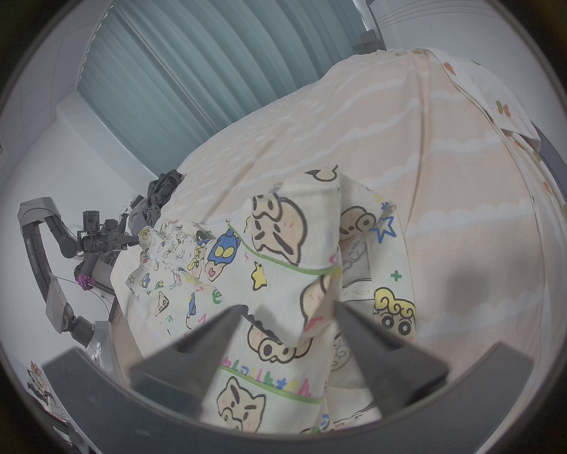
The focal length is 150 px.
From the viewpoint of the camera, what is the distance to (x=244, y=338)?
0.098 metres

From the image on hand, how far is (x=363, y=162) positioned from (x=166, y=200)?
0.840 meters

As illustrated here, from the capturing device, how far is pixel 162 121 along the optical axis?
1.307 metres

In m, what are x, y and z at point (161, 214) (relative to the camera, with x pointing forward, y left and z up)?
(0.568, 0.542, 0.059)

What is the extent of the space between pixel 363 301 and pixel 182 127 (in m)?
2.187

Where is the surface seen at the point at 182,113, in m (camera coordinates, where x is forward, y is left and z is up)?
(1.252, 1.116, 1.259)

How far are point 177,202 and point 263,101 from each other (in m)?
1.294

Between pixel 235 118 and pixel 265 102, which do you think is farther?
pixel 235 118

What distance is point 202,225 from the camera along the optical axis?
26.8cm

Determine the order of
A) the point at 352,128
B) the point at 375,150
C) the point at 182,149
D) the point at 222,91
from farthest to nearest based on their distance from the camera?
the point at 182,149 → the point at 222,91 → the point at 352,128 → the point at 375,150

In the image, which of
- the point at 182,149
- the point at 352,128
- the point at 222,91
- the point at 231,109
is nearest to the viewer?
the point at 352,128

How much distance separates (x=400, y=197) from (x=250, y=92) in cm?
162.6

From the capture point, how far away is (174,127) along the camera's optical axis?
1.396 meters

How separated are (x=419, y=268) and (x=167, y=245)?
1.331 ft

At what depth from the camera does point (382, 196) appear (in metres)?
0.121

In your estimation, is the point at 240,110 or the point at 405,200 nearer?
the point at 405,200

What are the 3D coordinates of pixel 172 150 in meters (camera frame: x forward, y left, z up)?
(1.670, 1.515, 1.047)

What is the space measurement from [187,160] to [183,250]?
1296mm

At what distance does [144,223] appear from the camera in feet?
1.639

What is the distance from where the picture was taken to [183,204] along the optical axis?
0.445 m

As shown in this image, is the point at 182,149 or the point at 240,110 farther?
the point at 182,149

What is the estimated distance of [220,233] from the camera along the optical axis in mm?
237

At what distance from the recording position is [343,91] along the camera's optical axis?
0.678 feet
